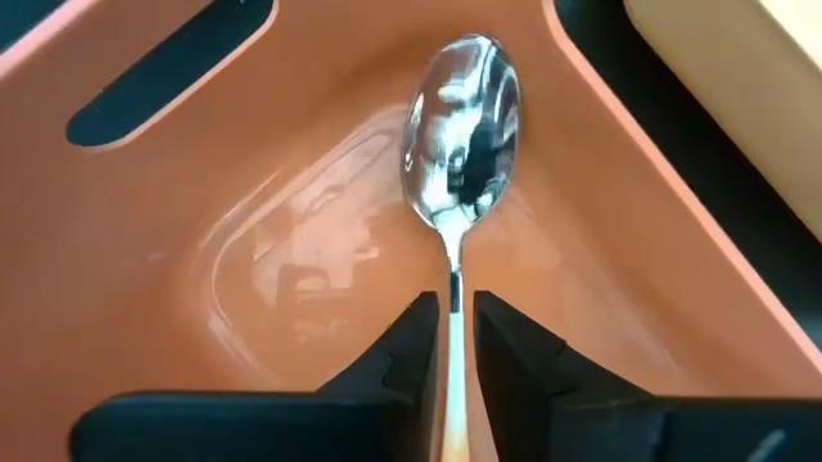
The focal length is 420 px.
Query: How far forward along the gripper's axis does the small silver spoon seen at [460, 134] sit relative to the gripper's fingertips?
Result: 0.4 in
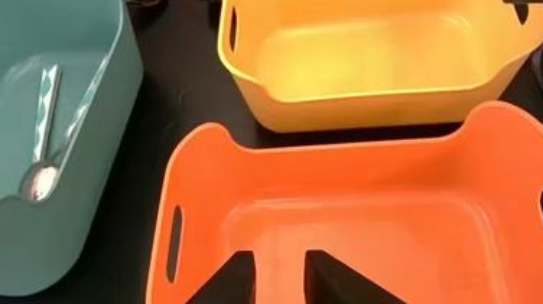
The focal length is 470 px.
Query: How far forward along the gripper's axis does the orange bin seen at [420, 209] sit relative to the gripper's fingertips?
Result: 7.3 in
